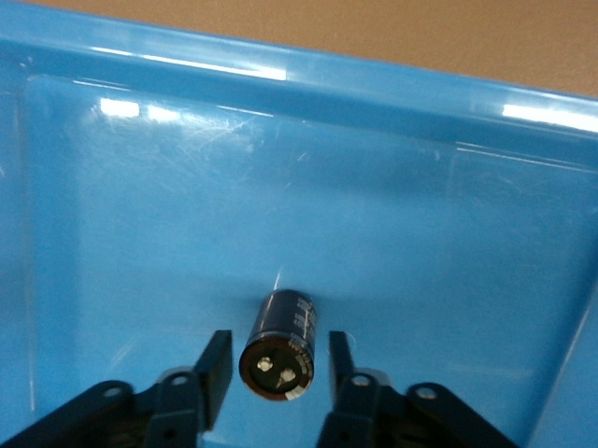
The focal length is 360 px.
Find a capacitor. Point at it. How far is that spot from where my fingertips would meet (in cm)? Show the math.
Where the fingertips would meet: at (279, 364), depth: about 16.4 cm
Capacitor: at (279, 347), depth: about 13.8 cm
Forward = object depth - fingertip depth = 13.8 - 16.4 = -2.6 cm
Right of the fingertips: about 0.2 cm
Down from the fingertips: about -1.7 cm
Straight-line distance = sqrt(forward^2 + right^2 + down^2) = sqrt((-2.6)^2 + 0.2^2 + (-1.7)^2) = 3.1 cm
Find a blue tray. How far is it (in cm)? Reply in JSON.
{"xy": [393, 103], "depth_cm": 13.5}
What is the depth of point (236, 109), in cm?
16.4
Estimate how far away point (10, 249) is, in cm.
18.5
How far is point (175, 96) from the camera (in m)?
0.164
